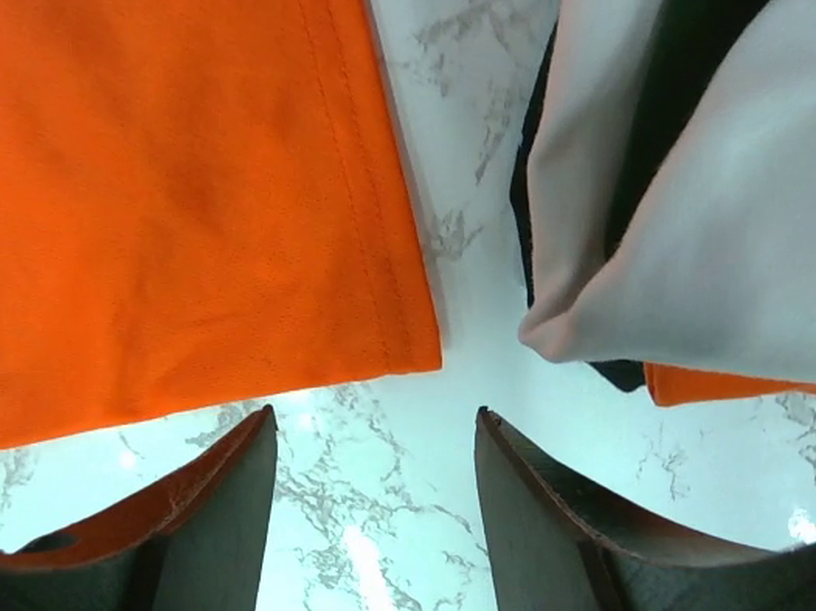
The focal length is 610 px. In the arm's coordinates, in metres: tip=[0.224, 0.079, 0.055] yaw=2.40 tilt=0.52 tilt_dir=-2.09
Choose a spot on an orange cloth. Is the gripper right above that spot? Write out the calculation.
Orange cloth: pixel (152, 217)
Going straight down, the gripper lands at: (391, 361)
Gap right in the picture ≈ -0.070 m
Gap up in the picture ≈ 0.043 m
Picture right, in the arm's axes = (cos(yaw), sin(yaw)) = (cos(2.40), sin(2.40)) = (-0.737, 0.675)
Picture up, in the arm's axes = (-sin(yaw), cos(yaw)) = (-0.675, -0.737)
Move = gap right × picture right + gap up × picture up = -0.070 × (-0.737, 0.675) + 0.043 × (-0.675, -0.737) = (0.023, -0.079) m
Target = tip + move = (0.224, 0.079) + (0.023, -0.079) = (0.247, 0.000) m
Length of the move = √(0.023² + (-0.079)²) = 0.082 m
Lined up (within 0.02 m)? 0.082 ≥ 0.02, so no
